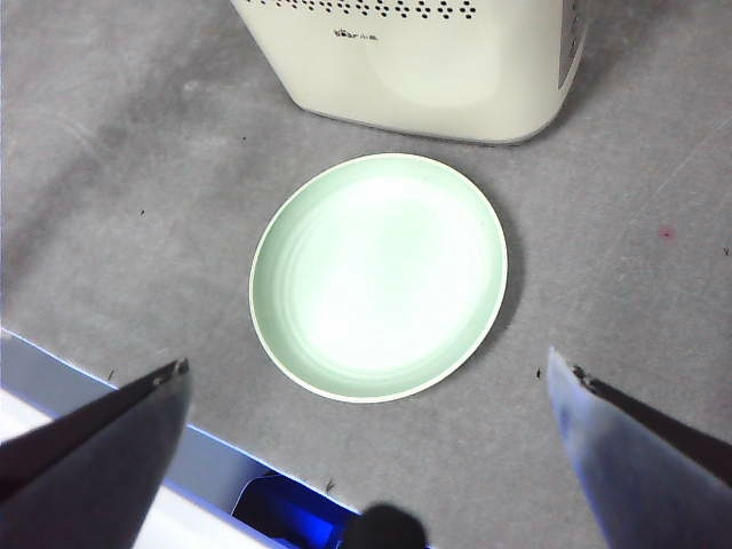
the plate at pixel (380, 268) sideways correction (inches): right by 0.2
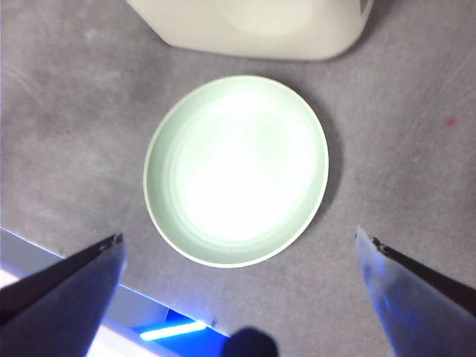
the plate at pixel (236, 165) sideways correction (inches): left by 0.3
